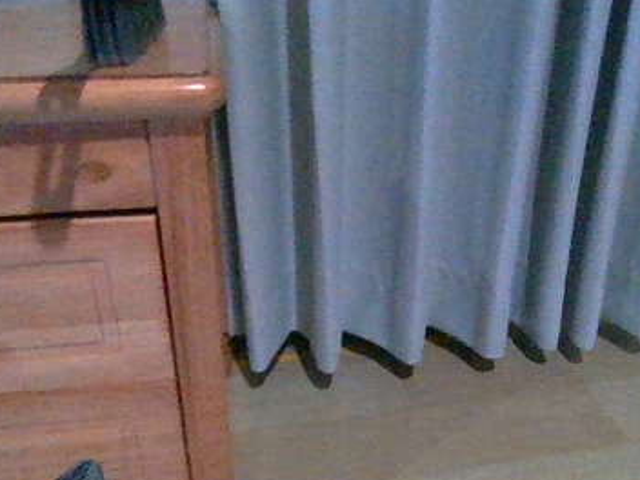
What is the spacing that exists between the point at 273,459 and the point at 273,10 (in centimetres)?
53.5

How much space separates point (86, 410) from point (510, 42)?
593mm

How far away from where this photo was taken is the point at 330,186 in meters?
0.85

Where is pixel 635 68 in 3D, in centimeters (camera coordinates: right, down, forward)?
(36.0, -19.5, 84.3)

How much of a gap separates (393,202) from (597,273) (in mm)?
288

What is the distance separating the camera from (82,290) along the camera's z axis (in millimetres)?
530

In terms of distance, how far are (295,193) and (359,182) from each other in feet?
0.25

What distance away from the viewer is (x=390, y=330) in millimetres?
943

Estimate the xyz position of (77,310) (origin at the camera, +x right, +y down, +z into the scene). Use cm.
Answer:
(-17.7, 5.2, 53.1)

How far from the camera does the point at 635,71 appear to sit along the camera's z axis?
0.84 metres

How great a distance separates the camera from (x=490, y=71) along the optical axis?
2.779ft

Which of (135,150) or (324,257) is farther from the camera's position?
(324,257)

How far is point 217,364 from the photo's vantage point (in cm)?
59.1

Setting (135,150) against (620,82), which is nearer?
(135,150)

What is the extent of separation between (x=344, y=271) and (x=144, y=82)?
1.524 feet

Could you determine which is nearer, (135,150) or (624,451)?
(135,150)

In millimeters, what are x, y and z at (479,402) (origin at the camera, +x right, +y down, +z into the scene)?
(226, 231, 1004)

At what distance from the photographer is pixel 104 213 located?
534 mm

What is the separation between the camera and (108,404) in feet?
1.87

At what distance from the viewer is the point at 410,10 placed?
82.2cm

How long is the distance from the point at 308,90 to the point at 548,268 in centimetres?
36.9
